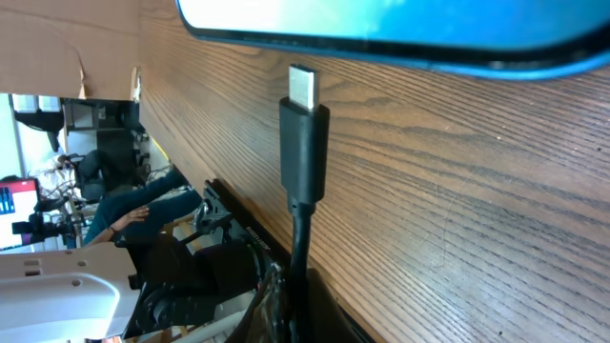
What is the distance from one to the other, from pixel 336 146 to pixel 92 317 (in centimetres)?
24.2

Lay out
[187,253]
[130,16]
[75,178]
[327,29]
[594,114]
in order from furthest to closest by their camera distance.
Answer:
[75,178] > [130,16] > [187,253] > [594,114] > [327,29]

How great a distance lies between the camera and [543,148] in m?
0.175

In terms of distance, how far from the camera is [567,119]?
16.6 cm

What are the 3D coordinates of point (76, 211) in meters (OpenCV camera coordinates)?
(-1.443, 0.267, 1.960)

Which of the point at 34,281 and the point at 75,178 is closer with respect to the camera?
the point at 34,281

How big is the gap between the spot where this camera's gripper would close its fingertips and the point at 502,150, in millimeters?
164

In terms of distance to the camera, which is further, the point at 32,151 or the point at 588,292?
the point at 32,151

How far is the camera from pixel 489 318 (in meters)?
0.206

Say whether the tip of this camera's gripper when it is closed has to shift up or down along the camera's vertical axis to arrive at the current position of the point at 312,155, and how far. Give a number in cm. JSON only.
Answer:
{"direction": "up", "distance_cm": 3.8}

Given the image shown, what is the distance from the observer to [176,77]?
1.783 ft

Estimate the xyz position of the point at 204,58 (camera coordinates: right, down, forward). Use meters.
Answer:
(-0.146, -0.167, 0.461)

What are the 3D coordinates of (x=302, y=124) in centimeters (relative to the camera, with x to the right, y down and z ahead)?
(0.0, -1.1, 7.4)

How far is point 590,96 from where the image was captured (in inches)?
6.25

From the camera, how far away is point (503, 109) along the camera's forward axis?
0.188m

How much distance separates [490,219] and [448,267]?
0.048m

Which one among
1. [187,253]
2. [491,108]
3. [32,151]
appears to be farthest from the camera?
[32,151]

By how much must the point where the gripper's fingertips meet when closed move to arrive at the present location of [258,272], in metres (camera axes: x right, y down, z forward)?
(-0.049, 0.079, 0.252)

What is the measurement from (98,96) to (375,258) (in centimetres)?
67.7

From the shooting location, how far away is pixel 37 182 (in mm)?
2109

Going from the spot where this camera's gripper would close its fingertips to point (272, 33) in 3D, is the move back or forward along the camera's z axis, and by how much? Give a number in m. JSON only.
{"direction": "back", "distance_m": 0.049}

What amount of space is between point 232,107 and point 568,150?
0.356 metres

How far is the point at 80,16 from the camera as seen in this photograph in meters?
0.587

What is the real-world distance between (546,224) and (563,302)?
4.5cm

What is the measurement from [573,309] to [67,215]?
2425 mm

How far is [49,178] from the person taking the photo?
2.274 m

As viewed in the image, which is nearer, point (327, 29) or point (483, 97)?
point (327, 29)
